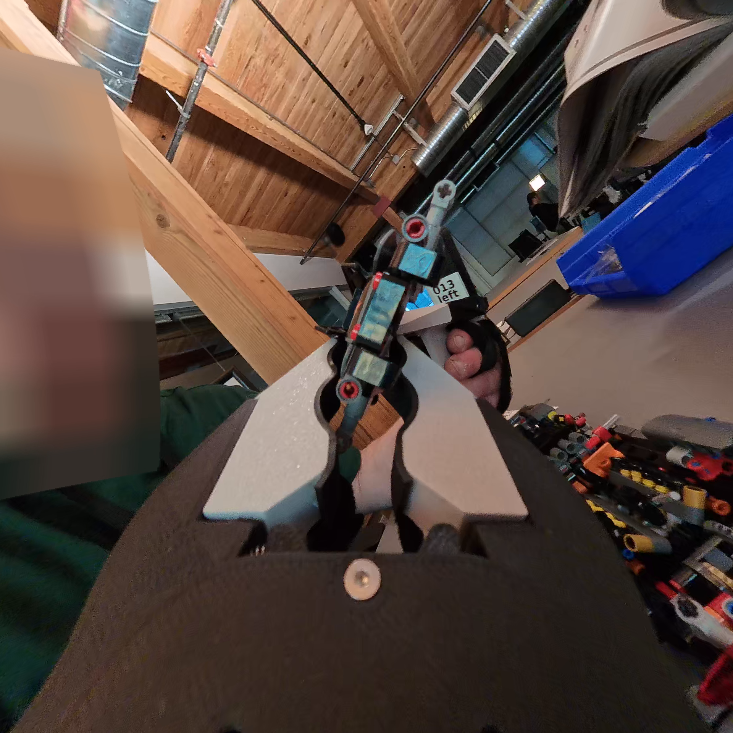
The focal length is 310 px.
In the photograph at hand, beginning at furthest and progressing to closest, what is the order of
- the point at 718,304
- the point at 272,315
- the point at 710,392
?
the point at 272,315, the point at 718,304, the point at 710,392

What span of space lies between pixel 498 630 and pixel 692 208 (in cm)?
53.3

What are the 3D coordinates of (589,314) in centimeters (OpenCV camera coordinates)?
(38.6, -9.0, 53.3)

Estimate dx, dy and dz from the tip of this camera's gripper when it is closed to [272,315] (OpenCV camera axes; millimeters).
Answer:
(-258, -124, 687)

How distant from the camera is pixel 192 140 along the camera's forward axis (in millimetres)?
2617

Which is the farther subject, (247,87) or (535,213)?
(535,213)

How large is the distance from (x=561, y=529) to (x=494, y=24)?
5.83 m

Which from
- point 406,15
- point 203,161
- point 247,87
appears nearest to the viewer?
point 247,87

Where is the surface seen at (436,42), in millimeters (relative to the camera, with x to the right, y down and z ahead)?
(862, -4011, 3804)

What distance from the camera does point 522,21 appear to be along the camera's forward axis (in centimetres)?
344.5

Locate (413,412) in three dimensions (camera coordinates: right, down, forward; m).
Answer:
(0.014, 0.014, 0.091)

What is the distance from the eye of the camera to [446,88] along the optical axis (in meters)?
4.28

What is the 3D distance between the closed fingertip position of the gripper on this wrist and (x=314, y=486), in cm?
9.5

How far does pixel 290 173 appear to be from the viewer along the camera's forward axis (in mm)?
3737

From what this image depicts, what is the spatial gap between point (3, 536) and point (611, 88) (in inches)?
23.12

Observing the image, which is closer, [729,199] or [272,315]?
[729,199]

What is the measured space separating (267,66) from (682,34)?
352.7 cm

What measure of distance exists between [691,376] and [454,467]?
30.5 centimetres

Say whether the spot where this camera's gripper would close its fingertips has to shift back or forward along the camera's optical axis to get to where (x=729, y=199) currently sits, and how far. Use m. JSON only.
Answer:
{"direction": "forward", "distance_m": 0.201}

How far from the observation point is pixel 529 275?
1.70 m

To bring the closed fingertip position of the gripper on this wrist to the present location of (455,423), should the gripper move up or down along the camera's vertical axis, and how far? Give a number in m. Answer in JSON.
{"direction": "down", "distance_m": 0.031}

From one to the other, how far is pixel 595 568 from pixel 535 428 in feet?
0.84

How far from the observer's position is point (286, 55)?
2.64 meters

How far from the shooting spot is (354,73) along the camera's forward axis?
329.2cm

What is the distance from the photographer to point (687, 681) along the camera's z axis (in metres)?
0.12

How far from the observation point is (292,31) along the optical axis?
2.51 m
